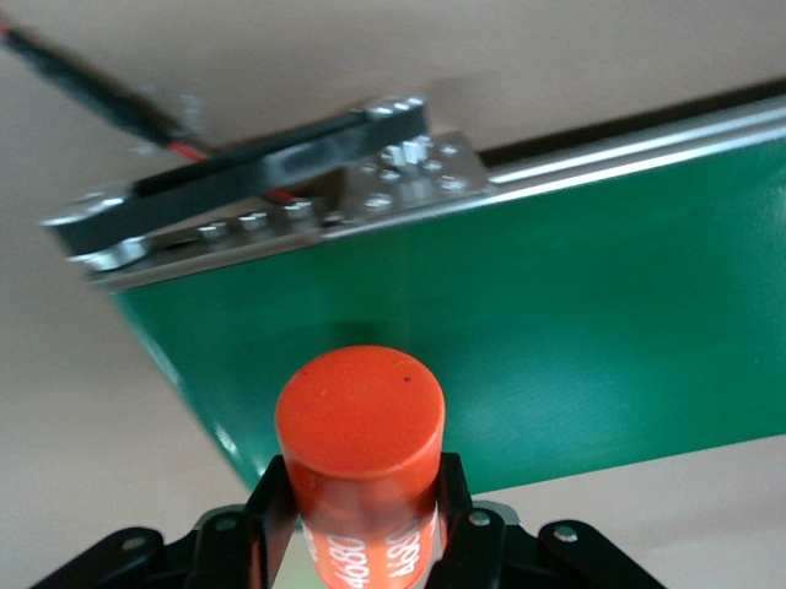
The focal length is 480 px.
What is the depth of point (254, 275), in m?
0.155
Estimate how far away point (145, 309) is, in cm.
16.1
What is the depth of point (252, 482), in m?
0.217
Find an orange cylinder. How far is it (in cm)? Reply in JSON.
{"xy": [361, 410], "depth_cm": 12.7}
